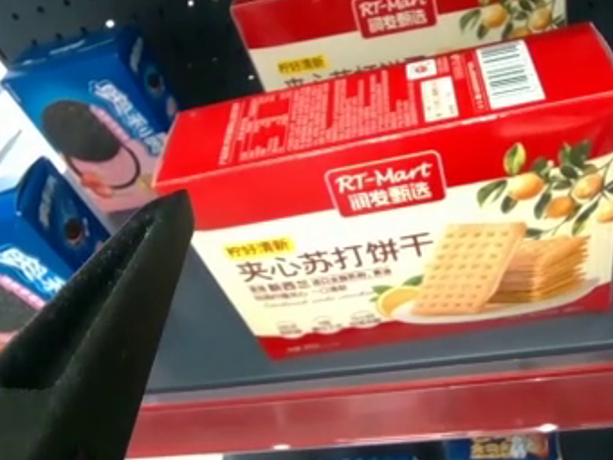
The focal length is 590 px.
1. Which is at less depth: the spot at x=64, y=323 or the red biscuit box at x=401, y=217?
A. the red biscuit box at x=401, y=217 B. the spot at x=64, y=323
B
